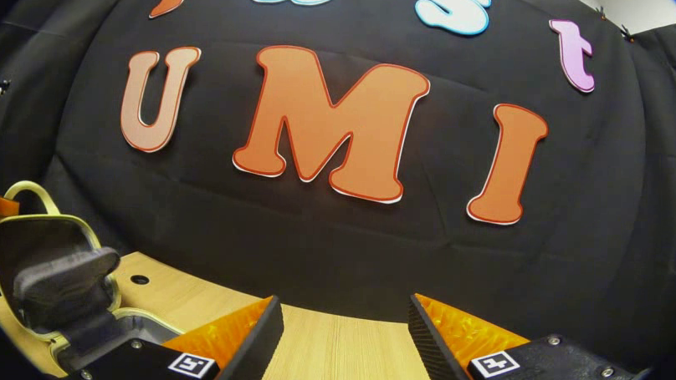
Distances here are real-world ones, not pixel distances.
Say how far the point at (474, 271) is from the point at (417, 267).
14.7 cm.
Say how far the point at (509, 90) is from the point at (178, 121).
75.6 cm.
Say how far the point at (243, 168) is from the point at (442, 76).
46.4 cm.
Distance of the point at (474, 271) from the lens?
55.7 cm.
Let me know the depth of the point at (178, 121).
52.3 cm.
